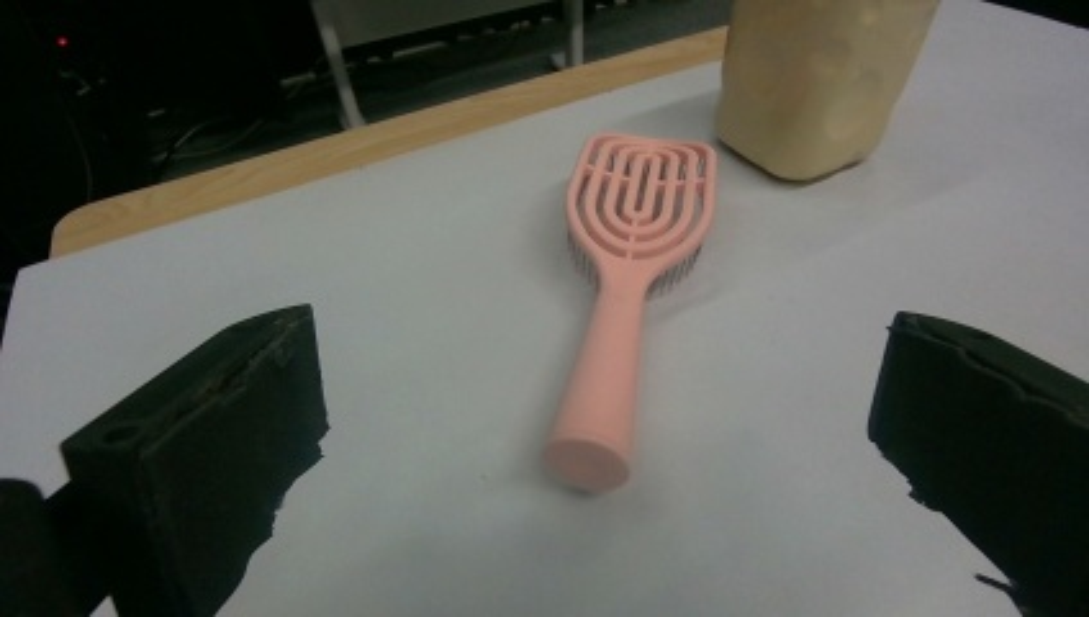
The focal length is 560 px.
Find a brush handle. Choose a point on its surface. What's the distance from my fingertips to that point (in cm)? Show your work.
Where the fingertips would meet: pixel (591, 346), depth ≈ 11.4 cm
Brush handle: pixel (592, 443), depth ≈ 18.2 cm
Ahead = object depth − fingertip depth = 18.2 − 11.4 = 6.8 cm
Right of the fingertips ≈ 0.6 cm
Down from the fingertips ≈ 3.6 cm
Straight-line distance = √(ahead² + right² + down²) = √(6.8² + 0.6² + 3.6²) = 7.7 cm
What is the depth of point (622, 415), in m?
0.194
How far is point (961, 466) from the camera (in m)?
0.073
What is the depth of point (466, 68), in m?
2.009
